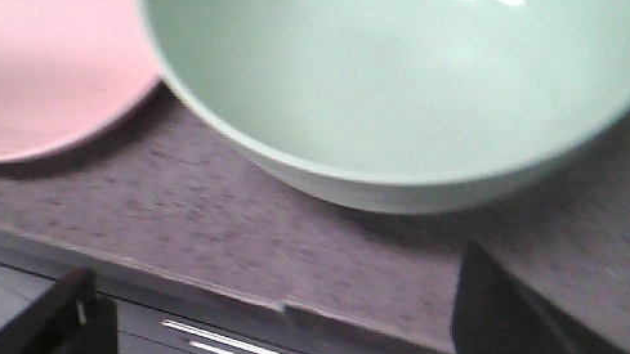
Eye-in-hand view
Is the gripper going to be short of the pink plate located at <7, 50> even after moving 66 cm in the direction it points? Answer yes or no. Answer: No
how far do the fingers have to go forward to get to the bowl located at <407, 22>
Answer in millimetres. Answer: 228 mm
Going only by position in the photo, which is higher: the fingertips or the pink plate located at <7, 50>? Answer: The pink plate located at <7, 50>
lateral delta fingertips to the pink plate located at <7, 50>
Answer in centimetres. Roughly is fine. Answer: Left by 16 cm
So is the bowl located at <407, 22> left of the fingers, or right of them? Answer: Right
